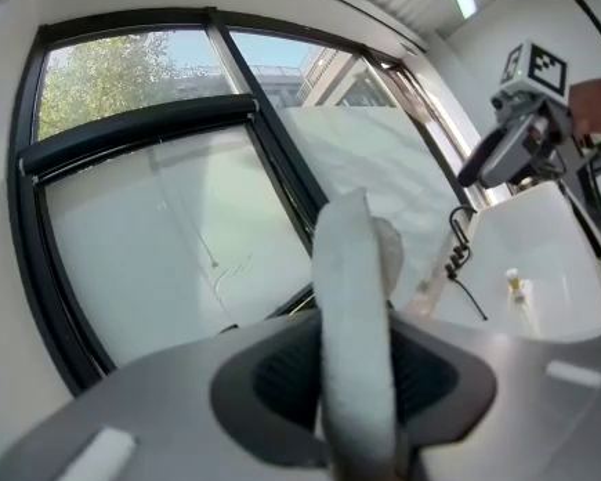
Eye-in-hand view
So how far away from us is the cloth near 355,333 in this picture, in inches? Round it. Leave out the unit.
4
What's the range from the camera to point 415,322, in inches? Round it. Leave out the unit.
3
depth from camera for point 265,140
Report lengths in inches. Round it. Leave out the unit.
30
